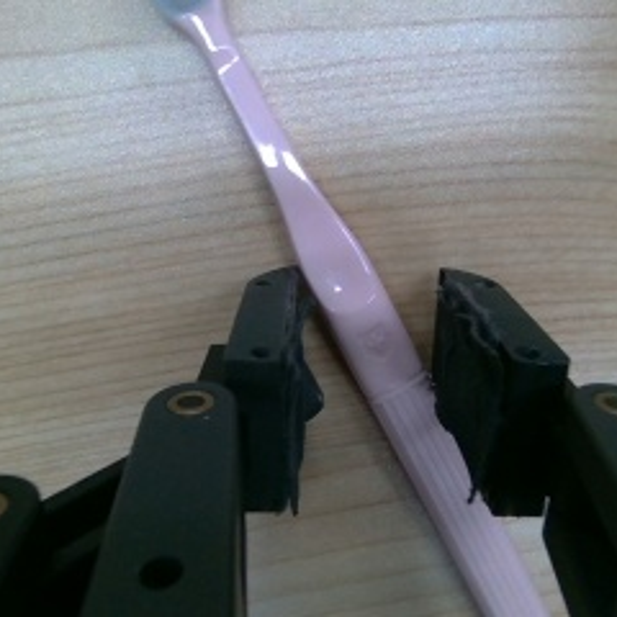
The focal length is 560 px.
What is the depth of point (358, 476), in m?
0.12
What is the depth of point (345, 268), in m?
0.10
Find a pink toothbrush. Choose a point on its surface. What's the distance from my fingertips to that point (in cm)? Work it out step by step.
Where the fingertips would meet: pixel (363, 318), depth ≈ 11.2 cm
Pink toothbrush: pixel (335, 258), depth ≈ 9.7 cm
Forward = object depth - fingertip depth = 9.7 - 11.2 = -1.5 cm
Right of the fingertips ≈ -0.6 cm
Down from the fingertips ≈ -1.1 cm
Total distance = √(forward² + right² + down²) = √((-1.5)² + (-0.6)² + (-1.1)²) = 2.0 cm
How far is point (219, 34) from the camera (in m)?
0.10
